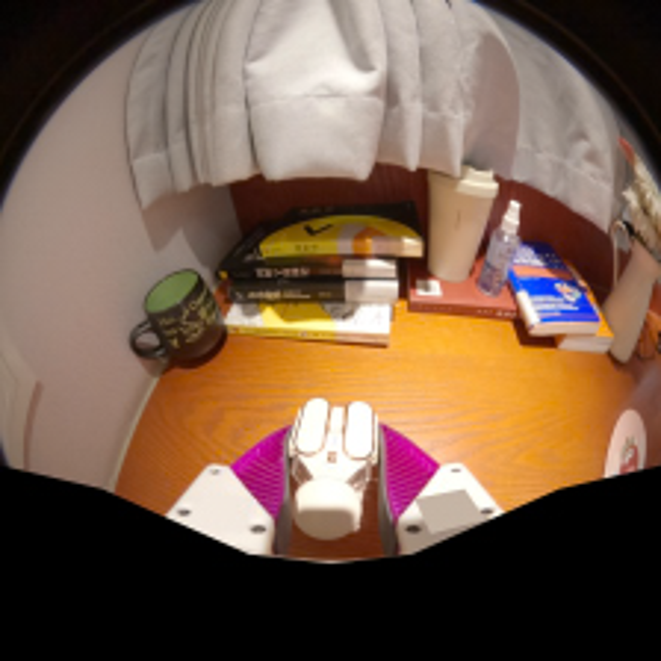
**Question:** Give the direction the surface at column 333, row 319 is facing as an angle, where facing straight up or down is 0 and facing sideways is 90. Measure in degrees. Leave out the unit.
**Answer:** 8

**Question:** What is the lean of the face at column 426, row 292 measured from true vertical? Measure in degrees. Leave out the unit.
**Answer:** 87

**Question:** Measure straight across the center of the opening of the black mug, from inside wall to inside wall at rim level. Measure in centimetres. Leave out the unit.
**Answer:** 7.3

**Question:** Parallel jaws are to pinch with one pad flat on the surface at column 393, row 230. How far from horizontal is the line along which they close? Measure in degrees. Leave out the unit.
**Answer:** 87

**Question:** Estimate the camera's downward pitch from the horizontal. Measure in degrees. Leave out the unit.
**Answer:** 47

